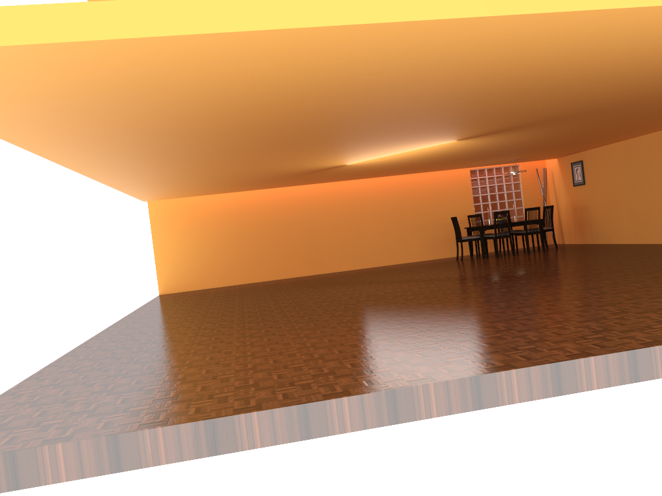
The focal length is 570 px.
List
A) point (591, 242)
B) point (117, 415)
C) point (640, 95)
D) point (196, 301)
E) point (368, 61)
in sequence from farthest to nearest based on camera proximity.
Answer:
point (591, 242) > point (196, 301) > point (640, 95) > point (368, 61) > point (117, 415)

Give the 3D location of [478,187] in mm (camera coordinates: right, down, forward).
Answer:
(2998, -1227, 11635)

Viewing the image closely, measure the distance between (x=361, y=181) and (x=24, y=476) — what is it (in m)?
9.28

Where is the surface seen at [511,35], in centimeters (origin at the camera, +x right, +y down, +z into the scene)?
(98, -115, 310)

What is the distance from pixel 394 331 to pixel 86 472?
2.30 meters

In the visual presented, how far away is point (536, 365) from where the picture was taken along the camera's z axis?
281cm

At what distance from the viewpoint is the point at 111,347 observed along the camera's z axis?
198 inches

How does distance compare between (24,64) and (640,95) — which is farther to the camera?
(640,95)

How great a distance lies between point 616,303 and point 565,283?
140 centimetres

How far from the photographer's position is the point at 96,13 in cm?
248

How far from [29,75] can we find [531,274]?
5.70 meters

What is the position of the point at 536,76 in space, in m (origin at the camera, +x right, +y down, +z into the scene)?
(1.48, -1.24, 4.13)

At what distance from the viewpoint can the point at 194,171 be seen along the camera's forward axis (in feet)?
23.0

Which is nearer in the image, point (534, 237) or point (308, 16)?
point (308, 16)

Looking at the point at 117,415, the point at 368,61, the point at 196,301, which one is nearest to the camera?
the point at 117,415

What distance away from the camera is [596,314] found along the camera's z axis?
3.91 m

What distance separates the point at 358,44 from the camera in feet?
9.70

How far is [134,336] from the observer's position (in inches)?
216

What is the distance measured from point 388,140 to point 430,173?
5278 millimetres

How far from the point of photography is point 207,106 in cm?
386

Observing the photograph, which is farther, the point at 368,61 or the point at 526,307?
the point at 526,307

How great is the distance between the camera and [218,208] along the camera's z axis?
1081 centimetres

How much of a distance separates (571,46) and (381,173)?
669 centimetres
